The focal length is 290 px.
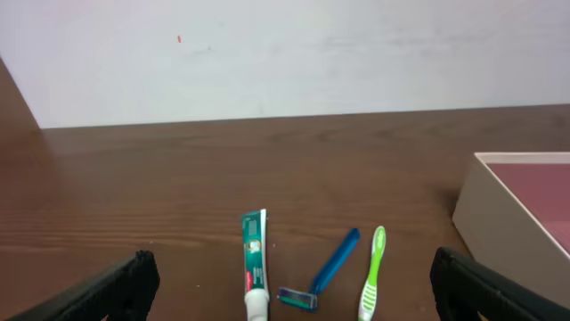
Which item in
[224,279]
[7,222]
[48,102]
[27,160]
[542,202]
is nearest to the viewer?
[224,279]

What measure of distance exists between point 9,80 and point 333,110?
64.9 cm

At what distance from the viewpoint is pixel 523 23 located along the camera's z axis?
51.7cm

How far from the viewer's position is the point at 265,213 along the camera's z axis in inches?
14.05

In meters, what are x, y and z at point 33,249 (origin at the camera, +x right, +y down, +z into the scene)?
(-0.293, 0.101, 0.330)

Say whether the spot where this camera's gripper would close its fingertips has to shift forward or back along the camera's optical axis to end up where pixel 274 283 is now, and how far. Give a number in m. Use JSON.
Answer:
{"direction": "forward", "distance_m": 0.183}

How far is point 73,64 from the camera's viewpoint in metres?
0.55

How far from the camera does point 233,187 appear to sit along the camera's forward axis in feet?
1.36

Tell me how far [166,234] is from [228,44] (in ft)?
1.19

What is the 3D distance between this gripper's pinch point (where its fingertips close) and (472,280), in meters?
0.05

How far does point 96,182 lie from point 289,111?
14.57 inches

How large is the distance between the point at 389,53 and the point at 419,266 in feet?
1.34

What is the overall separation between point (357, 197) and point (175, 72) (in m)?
0.42

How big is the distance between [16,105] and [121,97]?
210 mm

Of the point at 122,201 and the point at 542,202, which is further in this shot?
the point at 122,201

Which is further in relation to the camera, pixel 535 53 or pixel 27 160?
pixel 535 53

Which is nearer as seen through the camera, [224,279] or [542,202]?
[224,279]

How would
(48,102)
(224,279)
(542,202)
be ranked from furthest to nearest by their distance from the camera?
(48,102), (542,202), (224,279)

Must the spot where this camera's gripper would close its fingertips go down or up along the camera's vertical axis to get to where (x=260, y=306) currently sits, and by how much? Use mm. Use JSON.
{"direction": "down", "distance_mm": 87}

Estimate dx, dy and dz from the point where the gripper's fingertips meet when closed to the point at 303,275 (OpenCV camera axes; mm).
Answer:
(17, 79, 189)

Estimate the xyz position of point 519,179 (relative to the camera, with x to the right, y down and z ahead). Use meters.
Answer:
(0.242, 0.019, 0.297)

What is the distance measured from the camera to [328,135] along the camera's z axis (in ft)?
1.76

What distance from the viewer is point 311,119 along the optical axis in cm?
59.6

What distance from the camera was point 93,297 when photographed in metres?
0.07

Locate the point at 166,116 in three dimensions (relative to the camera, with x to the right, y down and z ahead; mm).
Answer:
(-257, -96, 616)

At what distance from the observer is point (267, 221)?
35.2 cm

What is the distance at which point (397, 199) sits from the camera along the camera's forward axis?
37.5 cm
